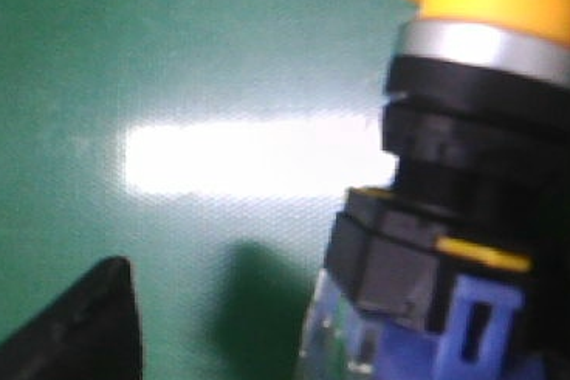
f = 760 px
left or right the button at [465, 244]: Right
